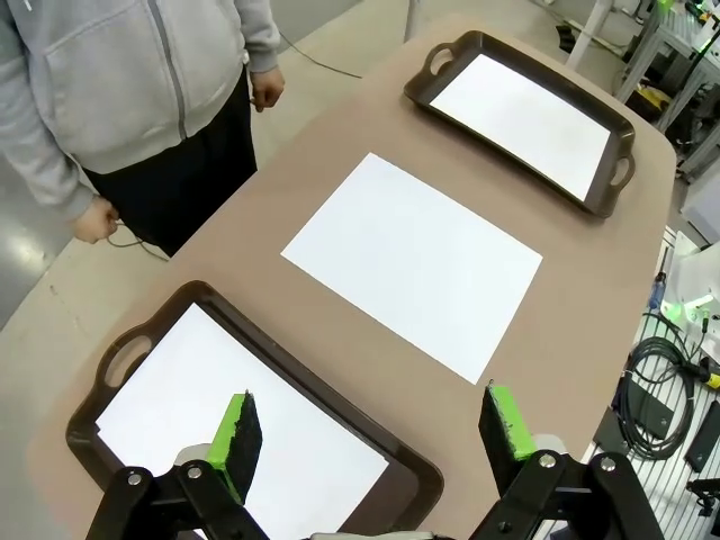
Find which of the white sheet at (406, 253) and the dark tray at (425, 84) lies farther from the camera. dark tray
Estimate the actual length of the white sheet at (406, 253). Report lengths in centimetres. 30.0
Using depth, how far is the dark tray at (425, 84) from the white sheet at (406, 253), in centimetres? 32.9
